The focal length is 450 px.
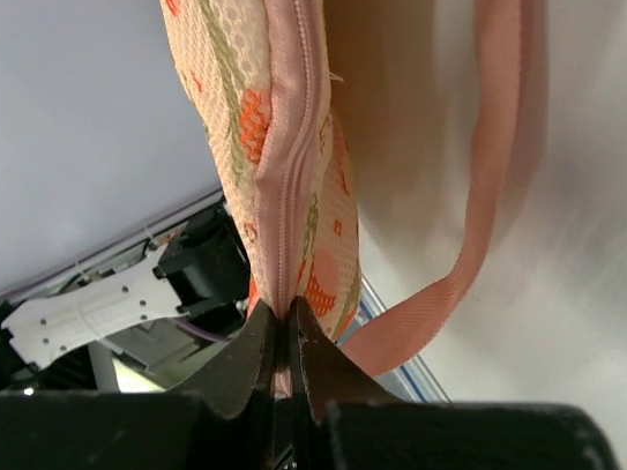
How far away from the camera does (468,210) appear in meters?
0.152

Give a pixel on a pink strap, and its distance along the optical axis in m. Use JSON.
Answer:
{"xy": [499, 133], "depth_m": 0.118}

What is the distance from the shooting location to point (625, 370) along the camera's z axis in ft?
0.394

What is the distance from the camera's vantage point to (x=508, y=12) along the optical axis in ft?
0.310

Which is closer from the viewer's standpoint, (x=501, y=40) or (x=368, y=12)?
(x=501, y=40)

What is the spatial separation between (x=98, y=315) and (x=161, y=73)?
36.3cm

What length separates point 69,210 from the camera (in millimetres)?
727

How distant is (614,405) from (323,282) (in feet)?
0.315

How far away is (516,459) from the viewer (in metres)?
0.032

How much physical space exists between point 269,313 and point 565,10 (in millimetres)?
92

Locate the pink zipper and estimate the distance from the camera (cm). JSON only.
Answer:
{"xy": [298, 133], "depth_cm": 11.3}

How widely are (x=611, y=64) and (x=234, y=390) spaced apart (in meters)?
0.085

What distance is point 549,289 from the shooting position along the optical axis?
5.27 inches

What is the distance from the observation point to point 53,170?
0.660 m

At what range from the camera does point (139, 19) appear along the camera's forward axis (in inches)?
22.38

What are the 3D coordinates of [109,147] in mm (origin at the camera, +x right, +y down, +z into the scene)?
(-313, -134, 679)

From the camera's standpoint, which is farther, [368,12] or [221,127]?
[368,12]

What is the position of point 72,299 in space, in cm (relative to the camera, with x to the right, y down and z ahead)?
(-25.4, 6.8, 46.3)

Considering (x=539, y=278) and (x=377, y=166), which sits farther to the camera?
(x=377, y=166)
